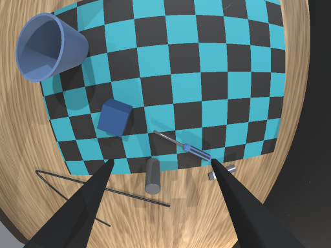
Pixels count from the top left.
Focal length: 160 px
[request] depth of the screwdriver at x=188, y=148
Give it in cm.
[reply] That's 22.9 cm.
[request] From the camera's point of view, which is nearer: the battery at x=230, y=167 or the spot at pixel x=214, y=205?
[reply] Closer: the battery at x=230, y=167
[request] what depth is the cup at x=46, y=48 at
Give it in cm.
[reply] Roughly 14.4 cm.
[request] Figure out whether the spot at pixel x=185, y=165 or the block at x=114, y=117 is nearer the camera.
[reply] The block at x=114, y=117 is nearer.
[request] What distance separates the cylinder at x=152, y=177 from the camera (cm)?
[reply] Depth: 20.0 cm.
[request] Can you tell how far the spot at pixel x=280, y=183 is from the camera (cm)?
[reply] Somewhere near 53.9 cm.
[request] Which has the lower depth value, the spot at pixel x=288, y=105 or the spot at pixel x=214, y=34?
[reply] Looks like the spot at pixel x=214, y=34.
[request] From the camera, how far is the spot at pixel x=2, y=63 (cm)?
[reply] That's 16.3 cm.
